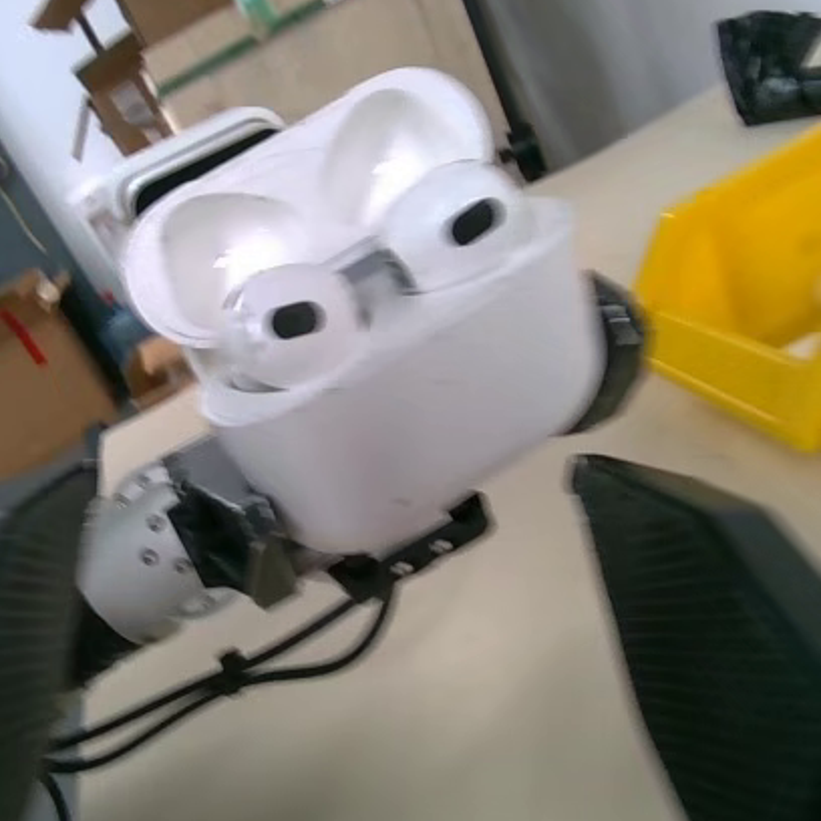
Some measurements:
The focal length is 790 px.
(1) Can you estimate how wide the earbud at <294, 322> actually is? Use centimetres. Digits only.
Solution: 2.0
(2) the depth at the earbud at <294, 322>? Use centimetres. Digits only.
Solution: 11.1
